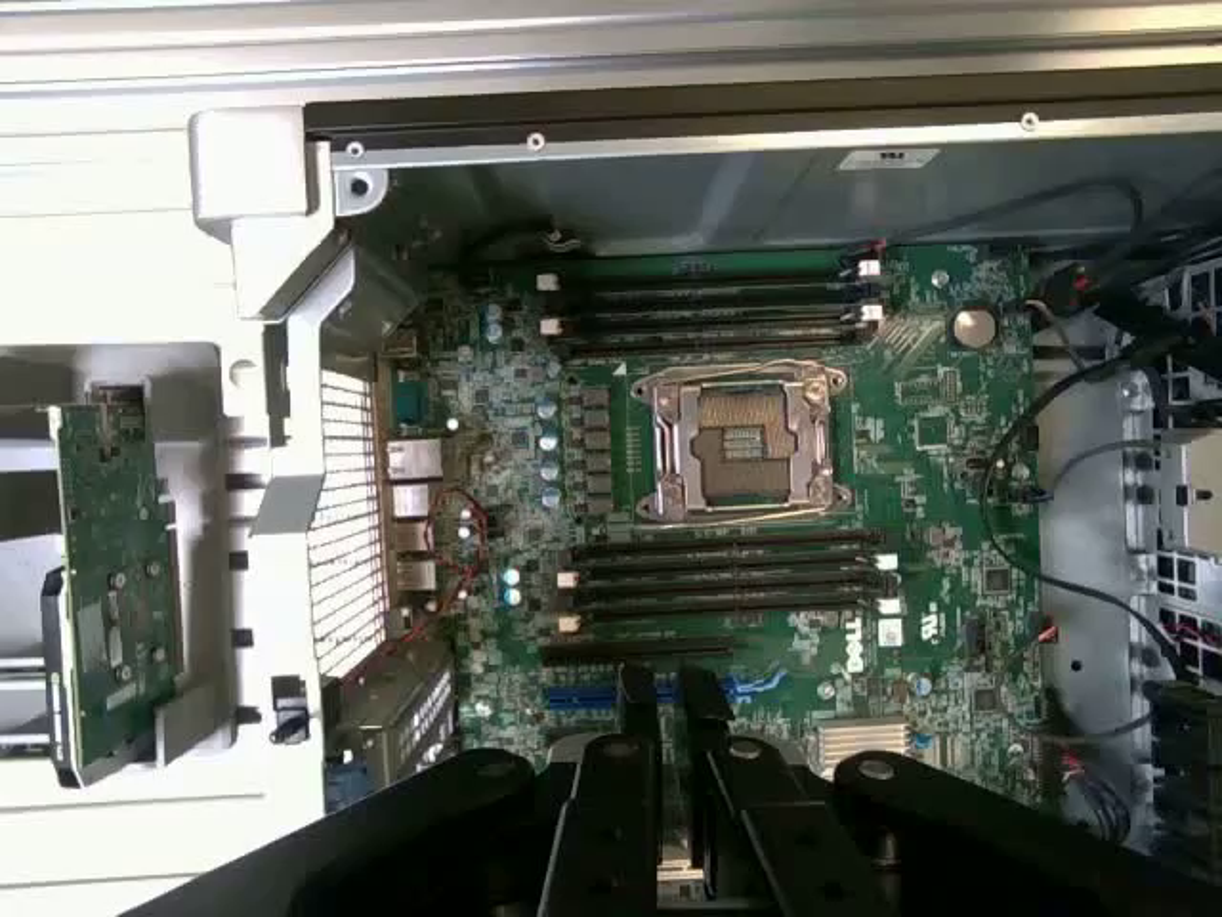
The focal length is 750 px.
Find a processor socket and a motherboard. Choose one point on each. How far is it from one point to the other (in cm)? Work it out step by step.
Processor socket: at (739, 430), depth ≈ 35.7 cm
Motherboard: at (711, 459), depth ≈ 35.7 cm
Offset across the image ≈ 1.9 cm
Depth offset = 35.7 − 35.7 = 0.0 cm
Straight-line distance = √(offset across the image² + depth offset²) = √(1.9² + 0.0²) = 1.9 cm
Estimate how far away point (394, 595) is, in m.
0.334
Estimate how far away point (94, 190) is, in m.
0.373
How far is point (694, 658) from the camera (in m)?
0.361
